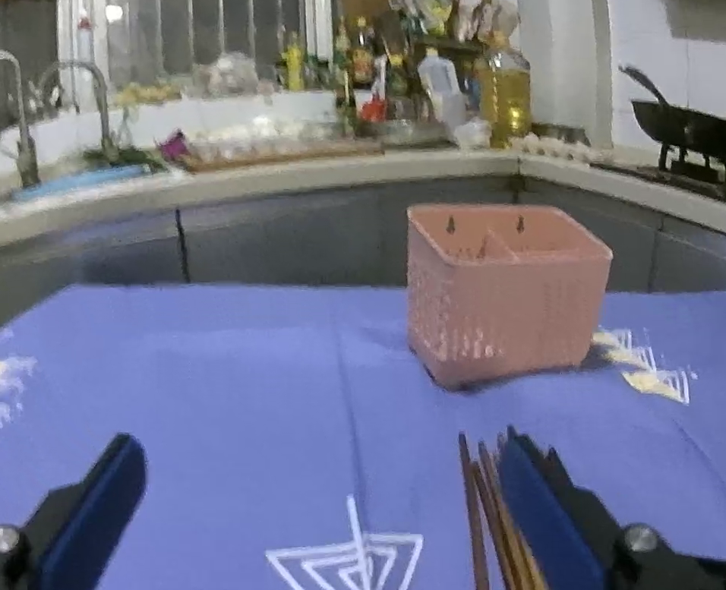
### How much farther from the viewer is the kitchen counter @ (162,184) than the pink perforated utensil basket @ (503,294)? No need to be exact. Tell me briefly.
By about 35 cm.

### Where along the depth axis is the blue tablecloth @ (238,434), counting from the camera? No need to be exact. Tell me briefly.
30 cm or so.

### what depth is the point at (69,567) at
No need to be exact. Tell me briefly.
About 6 cm from the camera.

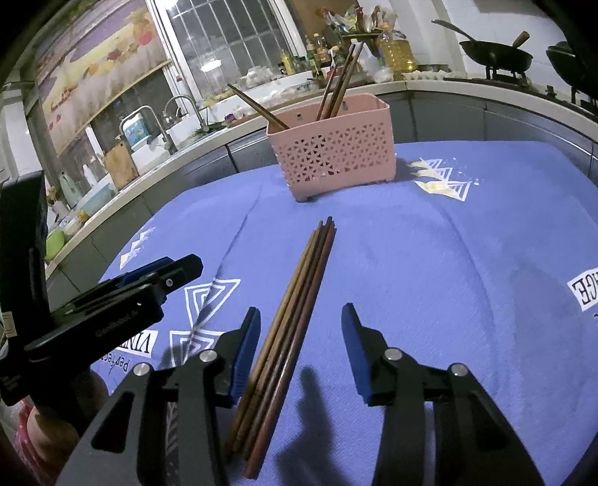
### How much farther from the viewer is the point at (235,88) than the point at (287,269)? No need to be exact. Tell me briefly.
By about 6 cm.

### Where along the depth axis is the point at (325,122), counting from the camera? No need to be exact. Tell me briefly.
24 cm or so.

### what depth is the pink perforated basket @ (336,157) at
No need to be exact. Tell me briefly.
About 27 cm from the camera.

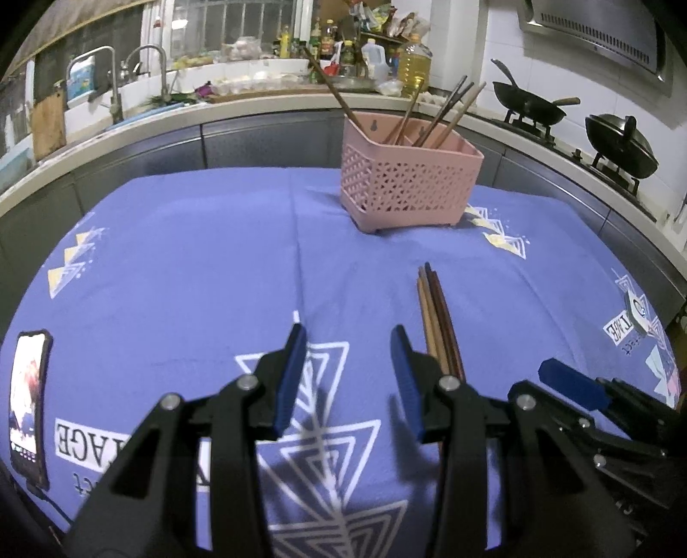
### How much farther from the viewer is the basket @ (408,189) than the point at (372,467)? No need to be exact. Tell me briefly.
By about 15 cm.

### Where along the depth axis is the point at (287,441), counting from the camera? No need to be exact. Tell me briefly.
14 cm or so.

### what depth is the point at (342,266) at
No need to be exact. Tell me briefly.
About 25 cm from the camera.

